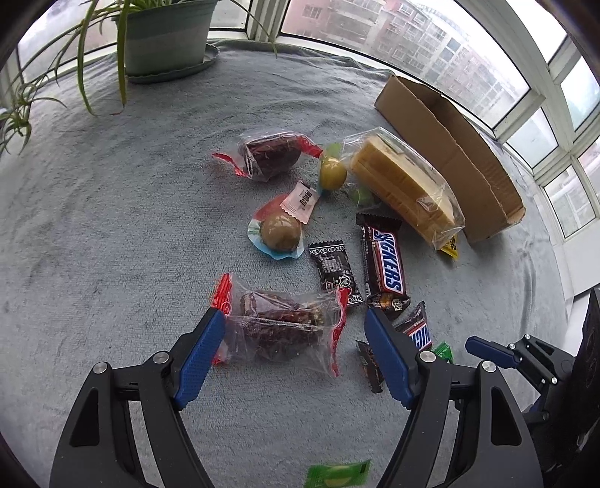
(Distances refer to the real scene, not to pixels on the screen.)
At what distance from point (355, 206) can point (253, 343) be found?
13.6 cm

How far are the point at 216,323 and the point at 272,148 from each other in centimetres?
12.3

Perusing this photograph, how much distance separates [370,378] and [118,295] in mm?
171

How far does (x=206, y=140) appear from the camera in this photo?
178 millimetres

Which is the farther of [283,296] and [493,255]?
[493,255]

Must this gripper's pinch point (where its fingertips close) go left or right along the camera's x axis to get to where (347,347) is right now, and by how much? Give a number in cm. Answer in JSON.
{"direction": "right", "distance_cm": 3.5}

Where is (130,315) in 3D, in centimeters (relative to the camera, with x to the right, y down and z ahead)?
(-10.2, 4.0, 11.2)

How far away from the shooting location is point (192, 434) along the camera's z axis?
9.3 cm

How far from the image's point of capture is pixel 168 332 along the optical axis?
11.6cm

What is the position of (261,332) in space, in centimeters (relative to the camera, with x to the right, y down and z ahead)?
(-1.7, 4.2, 11.1)

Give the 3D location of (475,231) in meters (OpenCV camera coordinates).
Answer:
(0.211, -0.021, 0.211)

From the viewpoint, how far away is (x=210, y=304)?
0.426ft

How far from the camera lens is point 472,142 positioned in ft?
0.935

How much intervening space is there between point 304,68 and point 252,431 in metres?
0.446

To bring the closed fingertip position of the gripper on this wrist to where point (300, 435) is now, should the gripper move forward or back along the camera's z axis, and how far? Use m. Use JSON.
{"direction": "back", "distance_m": 0.021}

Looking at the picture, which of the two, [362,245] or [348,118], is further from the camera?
[348,118]

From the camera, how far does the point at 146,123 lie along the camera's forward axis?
17.1 cm

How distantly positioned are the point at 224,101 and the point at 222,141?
7.4cm

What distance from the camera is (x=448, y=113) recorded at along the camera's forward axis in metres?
0.302

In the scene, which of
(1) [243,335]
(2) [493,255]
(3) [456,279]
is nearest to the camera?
(1) [243,335]

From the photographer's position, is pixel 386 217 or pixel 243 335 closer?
pixel 243 335

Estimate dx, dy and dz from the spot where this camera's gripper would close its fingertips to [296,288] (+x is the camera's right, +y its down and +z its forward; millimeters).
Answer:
(0, -10, 18)

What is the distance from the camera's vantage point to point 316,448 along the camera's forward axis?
4.22 inches

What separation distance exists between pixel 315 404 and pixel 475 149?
1.439ft

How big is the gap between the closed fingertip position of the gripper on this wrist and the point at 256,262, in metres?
0.041

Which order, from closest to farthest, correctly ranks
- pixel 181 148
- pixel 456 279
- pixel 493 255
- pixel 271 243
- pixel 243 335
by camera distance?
pixel 243 335, pixel 271 243, pixel 181 148, pixel 456 279, pixel 493 255

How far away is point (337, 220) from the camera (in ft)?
0.588
